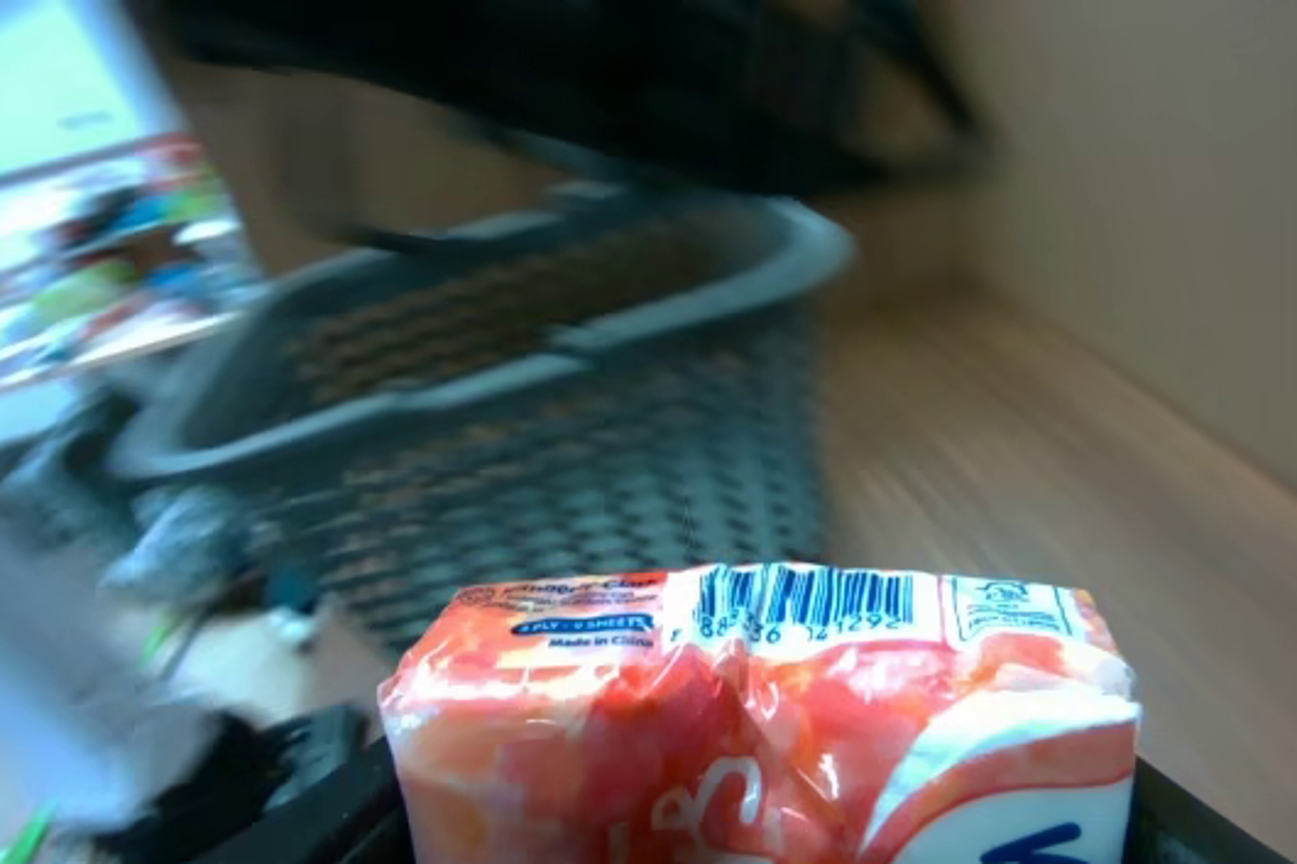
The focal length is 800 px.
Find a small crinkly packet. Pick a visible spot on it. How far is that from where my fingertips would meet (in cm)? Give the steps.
Where the fingertips would meet: at (751, 730), depth: about 9.5 cm
Small crinkly packet: at (779, 720), depth: about 7.3 cm
Ahead = object depth - fingertip depth = 7.3 - 9.5 = -2.2 cm
Right of the fingertips: about 0.3 cm
Down from the fingertips: about -0.9 cm
Straight-line distance = sqrt(ahead^2 + right^2 + down^2) = sqrt((-2.2)^2 + 0.3^2 + (-0.9)^2) = 2.4 cm
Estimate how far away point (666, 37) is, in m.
0.191
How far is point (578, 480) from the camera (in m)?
0.497
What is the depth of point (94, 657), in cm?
35.3
